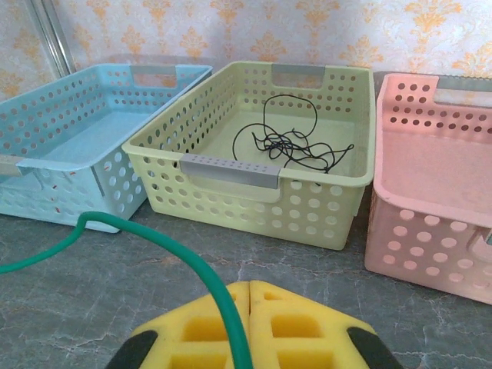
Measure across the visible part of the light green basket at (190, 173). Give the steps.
True span ≈ 20.4 cm
Edge pixels: (126, 142), (372, 160)
Span in pixels = sqrt((372 - 126)^2 + (160 - 142)^2) = 247 px
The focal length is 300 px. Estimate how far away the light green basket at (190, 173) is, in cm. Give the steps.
Distance from the camera = focal length * true span / span in pixels = 300 * 20.4 / 247 = 24.8 cm
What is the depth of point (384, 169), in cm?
35.4
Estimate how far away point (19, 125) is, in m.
0.373
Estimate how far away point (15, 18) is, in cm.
59.5
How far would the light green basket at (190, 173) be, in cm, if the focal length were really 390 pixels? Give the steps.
Distance from the camera = focal length * true span / span in pixels = 390 * 20.4 / 247 = 32.2 cm
